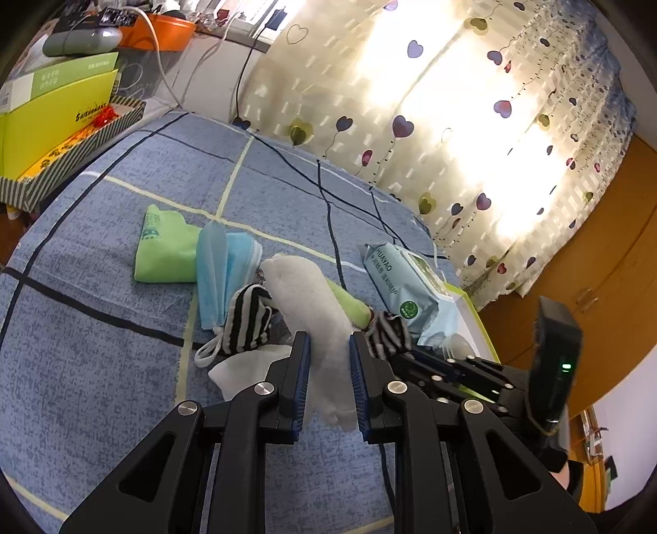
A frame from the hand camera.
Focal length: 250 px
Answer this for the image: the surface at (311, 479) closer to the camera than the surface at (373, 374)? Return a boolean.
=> false
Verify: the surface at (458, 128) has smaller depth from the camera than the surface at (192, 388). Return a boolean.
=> false
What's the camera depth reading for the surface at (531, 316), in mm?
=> 856 millimetres
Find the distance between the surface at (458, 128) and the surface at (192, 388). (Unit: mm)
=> 796 millimetres
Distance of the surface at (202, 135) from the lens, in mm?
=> 372 millimetres
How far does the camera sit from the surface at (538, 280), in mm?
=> 870 millimetres
